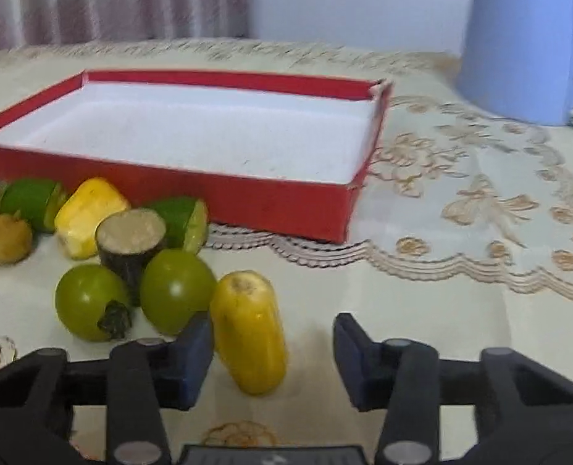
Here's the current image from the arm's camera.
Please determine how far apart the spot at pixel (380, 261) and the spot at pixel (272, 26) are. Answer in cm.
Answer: Approx. 131.1cm
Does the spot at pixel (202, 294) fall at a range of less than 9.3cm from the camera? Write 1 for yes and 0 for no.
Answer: 0
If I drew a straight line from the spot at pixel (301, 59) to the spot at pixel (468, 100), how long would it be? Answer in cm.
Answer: Approx. 23.8cm
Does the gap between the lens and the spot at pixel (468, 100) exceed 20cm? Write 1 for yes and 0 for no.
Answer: 1
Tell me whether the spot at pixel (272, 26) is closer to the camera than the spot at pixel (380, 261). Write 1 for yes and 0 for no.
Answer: 0
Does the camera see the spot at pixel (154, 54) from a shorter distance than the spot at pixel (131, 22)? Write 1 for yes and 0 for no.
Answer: 1
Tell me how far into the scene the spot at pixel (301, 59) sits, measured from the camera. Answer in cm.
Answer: Approx. 59.2cm
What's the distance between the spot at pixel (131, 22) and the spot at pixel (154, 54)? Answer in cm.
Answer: Approx. 61.7cm
